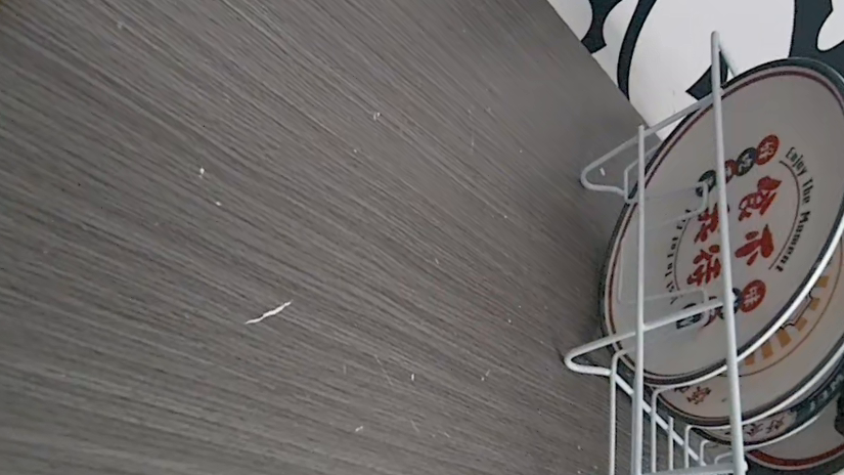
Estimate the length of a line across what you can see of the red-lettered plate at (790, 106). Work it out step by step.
Actual span: about 19.7 cm
Edges: (657, 385), (809, 60)
Span in the image = sqrt((809 - 657)^2 + (385 - 60)^2) = 359 px
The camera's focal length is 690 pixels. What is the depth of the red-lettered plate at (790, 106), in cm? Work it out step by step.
Distance = focal length * actual span / span in the image = 690 * 19.7 / 359 = 37.9 cm
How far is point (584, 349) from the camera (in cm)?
42.1
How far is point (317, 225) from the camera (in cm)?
30.2
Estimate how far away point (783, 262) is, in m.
0.370
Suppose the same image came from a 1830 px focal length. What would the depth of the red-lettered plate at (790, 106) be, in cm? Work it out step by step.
Distance = focal length * actual span / span in the image = 1830 * 19.7 / 359 = 100.4 cm
